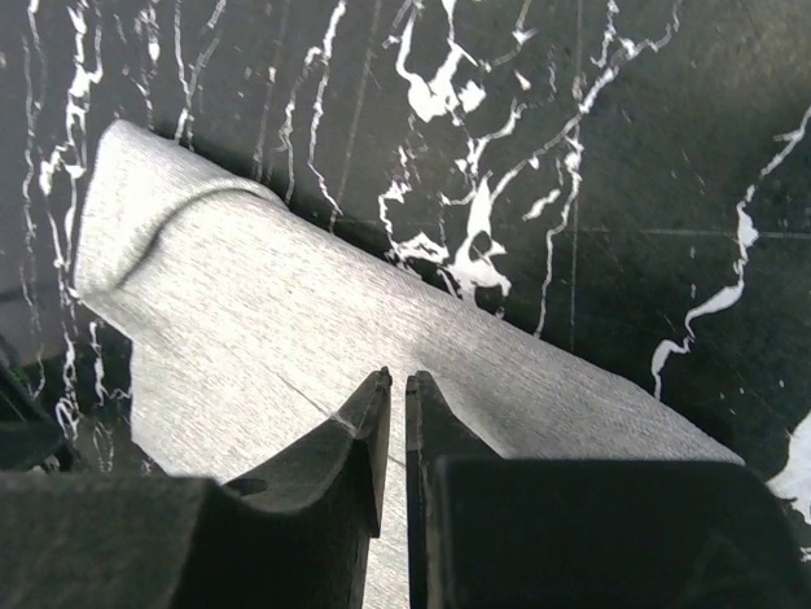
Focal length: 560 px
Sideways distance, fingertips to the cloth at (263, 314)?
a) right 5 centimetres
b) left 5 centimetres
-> b
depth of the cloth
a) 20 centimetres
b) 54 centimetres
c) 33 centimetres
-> a
